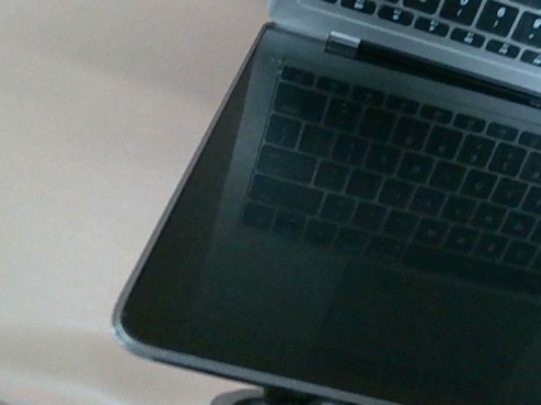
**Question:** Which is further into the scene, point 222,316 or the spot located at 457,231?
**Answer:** the spot located at 457,231

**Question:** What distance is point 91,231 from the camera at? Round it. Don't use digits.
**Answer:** forty centimetres

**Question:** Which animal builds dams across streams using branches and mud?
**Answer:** The beaver builds dams from branches and mud.

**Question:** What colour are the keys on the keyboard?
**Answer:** The keys are black.

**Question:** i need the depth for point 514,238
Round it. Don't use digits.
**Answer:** twenty centimetres

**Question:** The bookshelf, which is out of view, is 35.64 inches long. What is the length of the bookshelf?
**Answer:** 35.64 inches

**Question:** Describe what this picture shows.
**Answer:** An open grey laptop sits on a pale surface, seen from above at an angle, with its keyboard reflected in its dark, glossy screen.

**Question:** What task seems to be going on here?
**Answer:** It looks like a laptop is being opened or closed by its screen.

